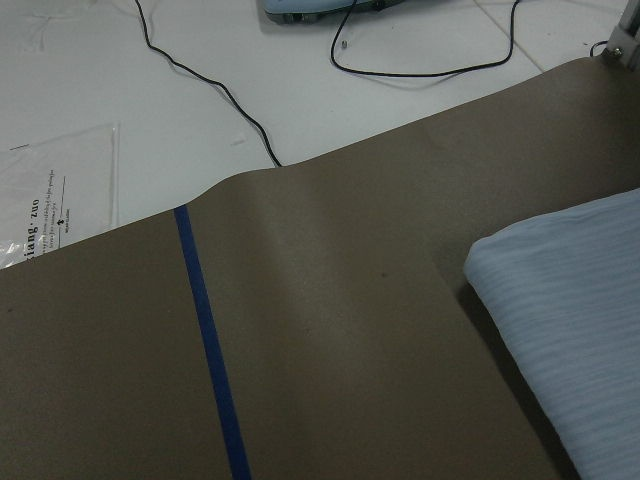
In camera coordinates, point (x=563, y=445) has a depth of 242 millimetres.
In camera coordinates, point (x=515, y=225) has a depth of 307 millimetres.
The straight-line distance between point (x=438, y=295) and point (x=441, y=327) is 21 millimetres.
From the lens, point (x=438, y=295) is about 294 millimetres away.
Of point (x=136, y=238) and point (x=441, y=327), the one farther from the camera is point (x=136, y=238).
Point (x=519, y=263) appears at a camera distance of 292 millimetres.
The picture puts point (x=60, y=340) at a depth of 312 millimetres.
